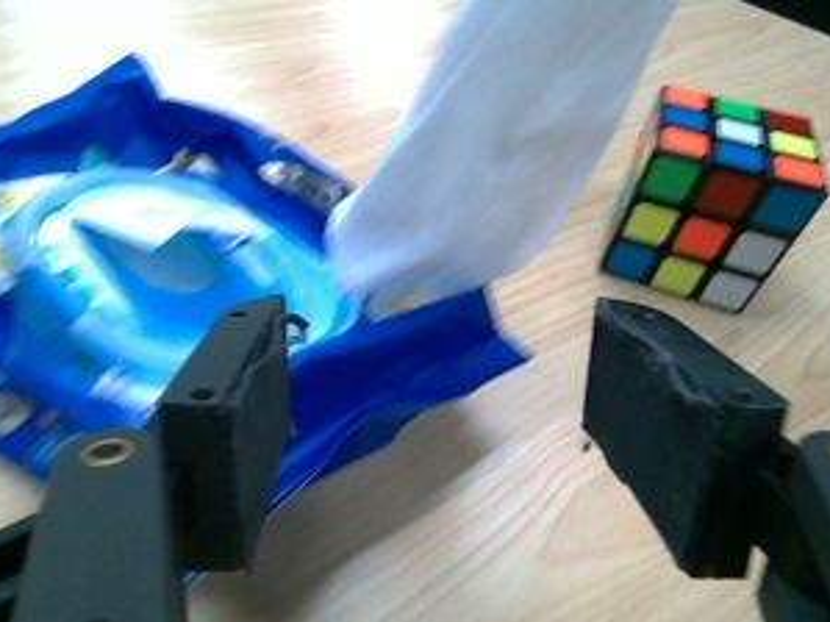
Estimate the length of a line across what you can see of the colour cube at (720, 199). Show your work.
Real size ≈ 7.1 cm
Edge pixels: (689, 294), (752, 107)
Apparent size = √((752 − 689)² + (294 − 107)²) = 197 px
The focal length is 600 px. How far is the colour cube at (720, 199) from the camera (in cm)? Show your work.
Depth = focal length × real size ÷ apparent size = 600 × 7.1 ÷ 197 = 21.6 cm
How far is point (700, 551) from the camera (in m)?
0.075
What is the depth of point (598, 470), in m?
0.180
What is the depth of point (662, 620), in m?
0.152
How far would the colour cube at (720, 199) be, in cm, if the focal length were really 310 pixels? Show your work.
Depth = focal length × real size ÷ apparent size = 310 × 7.1 ÷ 197 = 11.2 cm
